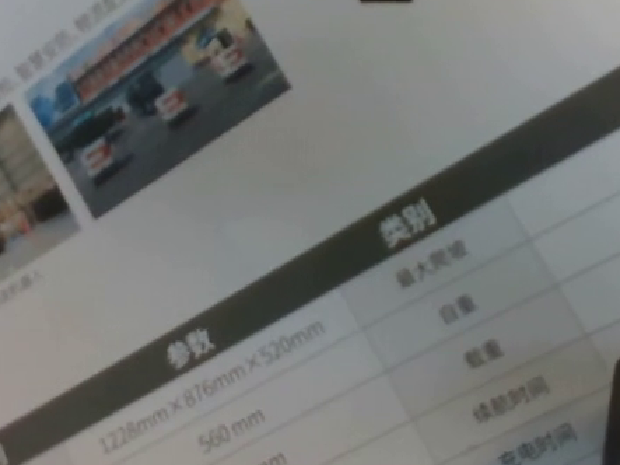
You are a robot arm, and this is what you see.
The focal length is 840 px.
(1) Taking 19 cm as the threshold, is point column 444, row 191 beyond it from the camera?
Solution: no
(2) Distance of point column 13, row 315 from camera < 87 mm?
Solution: no
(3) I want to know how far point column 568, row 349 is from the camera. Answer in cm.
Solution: roughly 12.1 cm
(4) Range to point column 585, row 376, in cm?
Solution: roughly 12.0 cm
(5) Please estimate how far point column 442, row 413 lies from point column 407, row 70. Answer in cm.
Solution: roughly 5.3 cm
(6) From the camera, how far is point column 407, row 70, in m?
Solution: roughly 0.130 m
